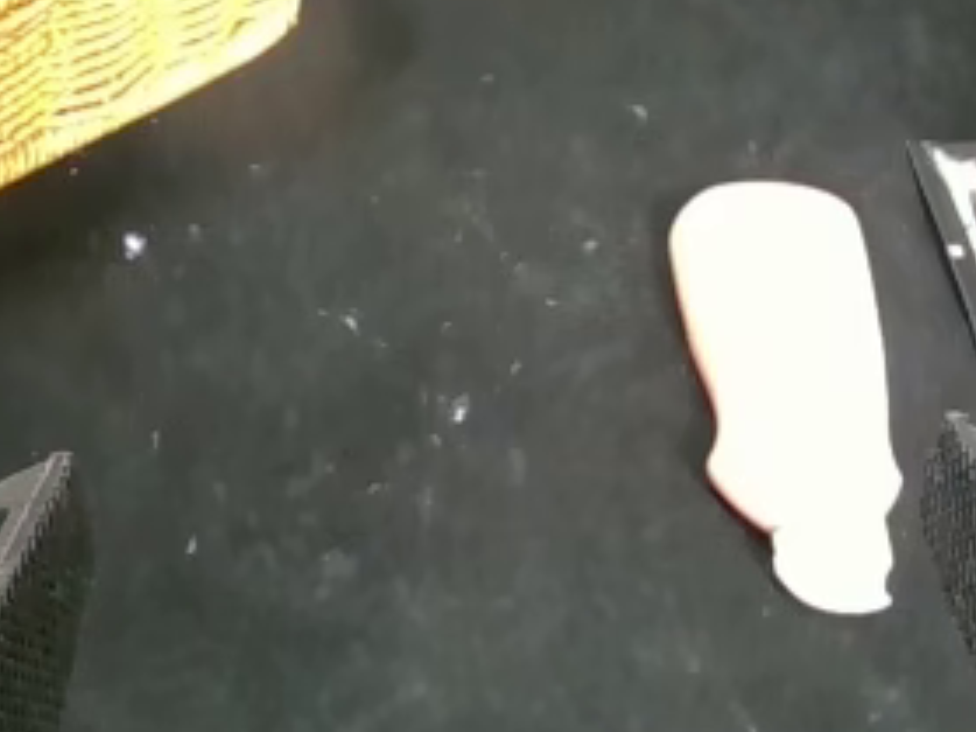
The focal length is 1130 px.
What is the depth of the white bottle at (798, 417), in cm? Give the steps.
Physical size ≈ 11.7 cm
Edge pixels: (758, 183), (831, 611)
Size in the image = √((831 − 758)² + (611 − 183)²) = 434 px
Distance from the camera = focal length × physical size / size in the image = 1130 × 11.7 / 434 = 30.5 cm
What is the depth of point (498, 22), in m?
0.330
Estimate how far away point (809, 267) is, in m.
0.301
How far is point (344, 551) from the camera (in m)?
0.264
